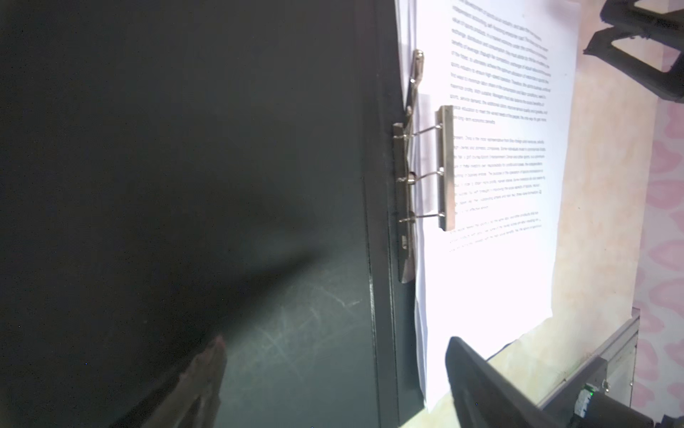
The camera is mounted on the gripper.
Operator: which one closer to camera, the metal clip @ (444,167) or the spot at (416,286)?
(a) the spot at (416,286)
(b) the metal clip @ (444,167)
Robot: b
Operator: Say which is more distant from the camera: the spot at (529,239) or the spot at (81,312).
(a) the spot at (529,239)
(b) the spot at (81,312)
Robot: a
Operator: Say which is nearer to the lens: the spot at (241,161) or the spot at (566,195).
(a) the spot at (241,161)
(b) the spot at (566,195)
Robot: a
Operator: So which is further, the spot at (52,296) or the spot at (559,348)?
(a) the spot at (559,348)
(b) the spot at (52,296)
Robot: a
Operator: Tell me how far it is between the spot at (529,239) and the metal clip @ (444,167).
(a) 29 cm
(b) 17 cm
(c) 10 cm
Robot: b
